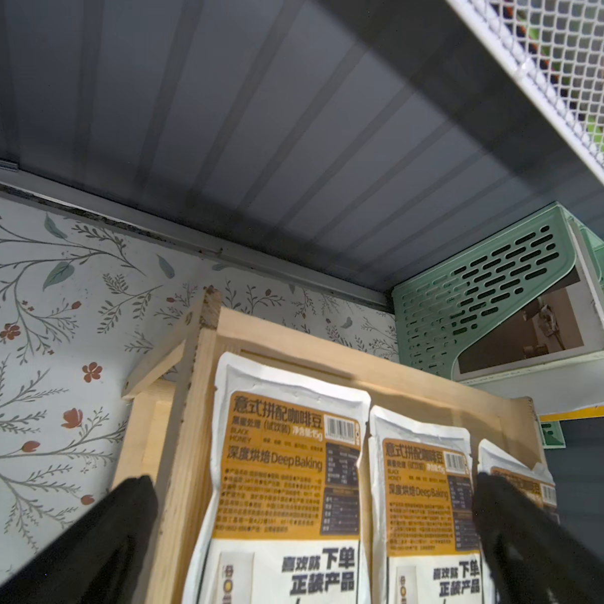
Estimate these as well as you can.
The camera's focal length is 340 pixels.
Operator: Say whether the arm needs to shift left or right to align with the yellow-orange-label white coffee pouch seen at <277, 546>. Reply in plain English.
Robot: The answer is left.
Operator: How far in front of the end effector tip, along its axis, is the yellow-orange-label white coffee pouch seen at <277, 546>? Reply in plain English.
Robot: 2.2 cm in the pointing direction.
Operator: Find the gripper-frame vertical offset from the pointing axis to the yellow-orange-label white coffee pouch seen at <277, 546>. Reply in plain English.
Robot: The yellow-orange-label white coffee pouch seen at <277, 546> is 6.3 cm down.
